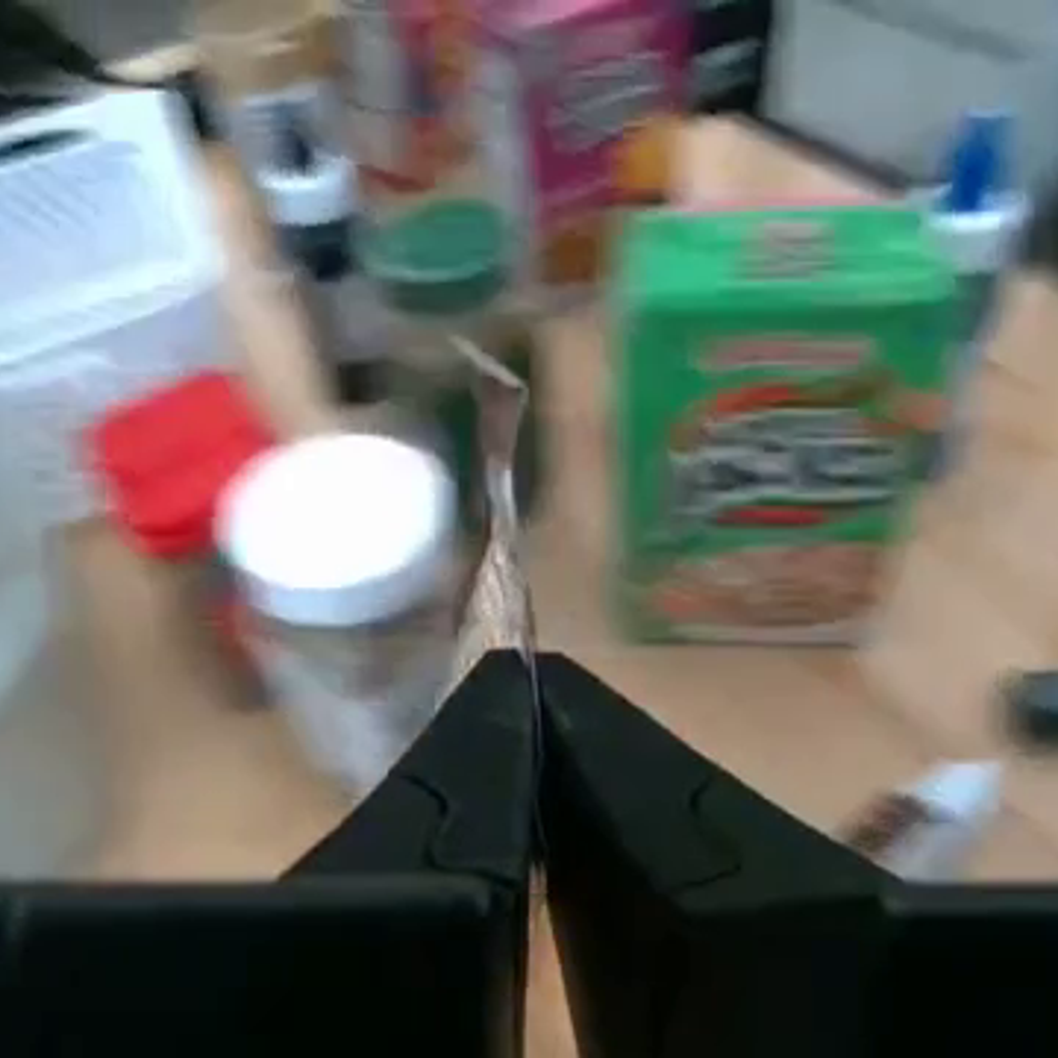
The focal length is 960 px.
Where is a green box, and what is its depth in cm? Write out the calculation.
Pixel: (789, 415)
Opposite edges: (618, 424), (938, 424)
Span in the image = 938 - 618 = 320 px
Actual span ≈ 7.5 cm
Depth = focal length × actual span / span in the image = 960 × 7.5 / 320 = 22.5 cm
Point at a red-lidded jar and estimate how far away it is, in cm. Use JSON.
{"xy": [177, 454], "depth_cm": 26.1}
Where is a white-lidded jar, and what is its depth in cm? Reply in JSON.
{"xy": [342, 559], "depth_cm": 19.3}
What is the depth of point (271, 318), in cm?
44.9
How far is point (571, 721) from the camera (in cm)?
8.5
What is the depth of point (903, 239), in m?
0.21
